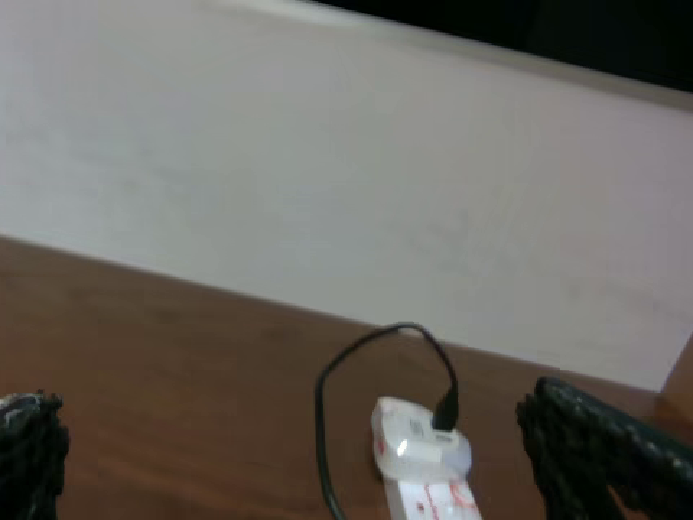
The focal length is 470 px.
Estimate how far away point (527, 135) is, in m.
0.565
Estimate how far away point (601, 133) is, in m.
0.562
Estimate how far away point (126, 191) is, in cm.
61.1
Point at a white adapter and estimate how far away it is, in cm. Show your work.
Location: (422, 455)
Edge pixels: (378, 466), (470, 452)
Apparent size = √((470 - 378)² + (466 - 452)²) = 93 px
True size ≈ 6.9 cm
Distance = focal length × true size / apparent size = 470 × 6.9 / 93 = 34.9 cm
